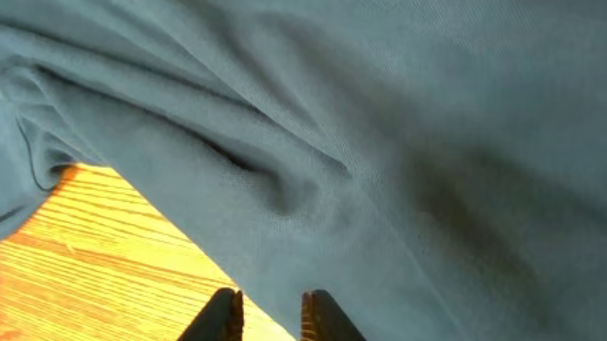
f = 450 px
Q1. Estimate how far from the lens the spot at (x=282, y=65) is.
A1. 20.7 cm

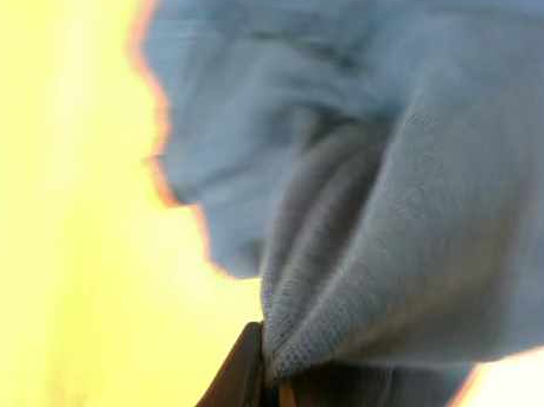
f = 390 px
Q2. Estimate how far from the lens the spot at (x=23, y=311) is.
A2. 55.5 cm

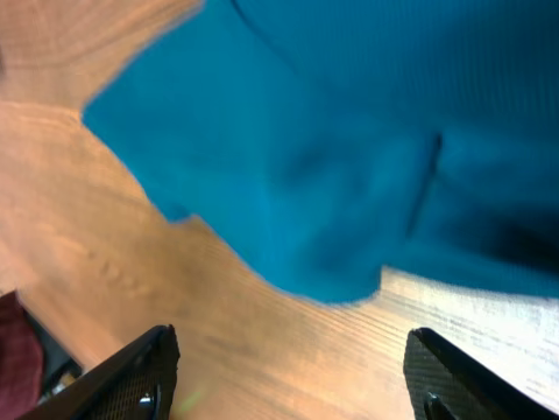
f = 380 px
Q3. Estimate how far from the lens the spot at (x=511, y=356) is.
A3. 15.4 cm

